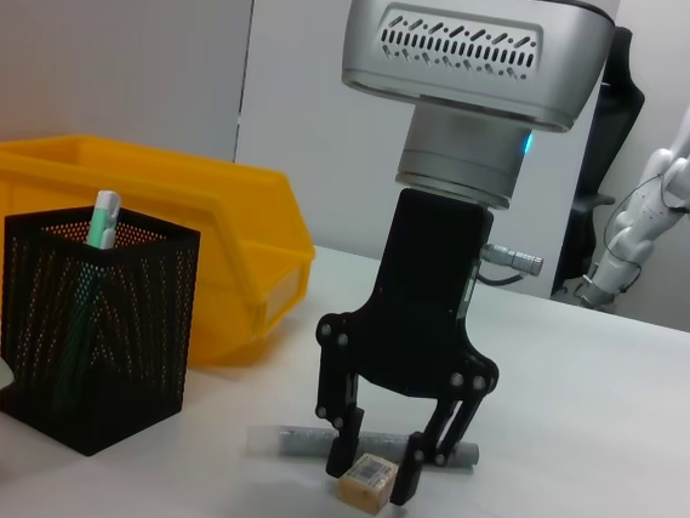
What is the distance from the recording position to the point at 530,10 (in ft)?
0.88

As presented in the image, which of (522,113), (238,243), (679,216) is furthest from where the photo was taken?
(679,216)

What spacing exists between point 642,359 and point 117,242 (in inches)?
18.17

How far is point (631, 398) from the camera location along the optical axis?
56.8 cm

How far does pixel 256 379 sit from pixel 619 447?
237 millimetres

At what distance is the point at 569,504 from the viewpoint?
16.02 inches

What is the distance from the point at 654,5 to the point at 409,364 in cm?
239.1

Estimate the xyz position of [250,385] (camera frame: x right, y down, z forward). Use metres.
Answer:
(-0.062, 0.083, 0.482)

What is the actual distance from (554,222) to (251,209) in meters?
0.40

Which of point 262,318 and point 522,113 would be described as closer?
point 522,113

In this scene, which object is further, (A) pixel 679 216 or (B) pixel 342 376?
(A) pixel 679 216

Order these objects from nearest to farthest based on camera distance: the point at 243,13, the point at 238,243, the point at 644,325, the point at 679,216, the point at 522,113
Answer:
the point at 522,113 → the point at 238,243 → the point at 644,325 → the point at 243,13 → the point at 679,216

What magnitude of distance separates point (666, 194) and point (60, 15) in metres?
1.58

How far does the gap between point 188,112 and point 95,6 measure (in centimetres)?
18.7

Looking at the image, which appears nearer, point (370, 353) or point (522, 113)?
point (522, 113)

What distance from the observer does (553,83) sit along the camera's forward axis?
0.882 feet

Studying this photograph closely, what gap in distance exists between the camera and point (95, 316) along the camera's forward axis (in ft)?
1.16

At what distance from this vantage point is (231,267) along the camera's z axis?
0.47 metres

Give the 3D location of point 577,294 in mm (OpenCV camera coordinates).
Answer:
(613, 93, 1982)

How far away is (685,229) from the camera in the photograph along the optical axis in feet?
8.13

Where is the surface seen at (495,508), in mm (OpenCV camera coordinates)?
(77, 129, 389)

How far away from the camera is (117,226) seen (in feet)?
1.28

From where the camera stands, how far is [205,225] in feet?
1.51
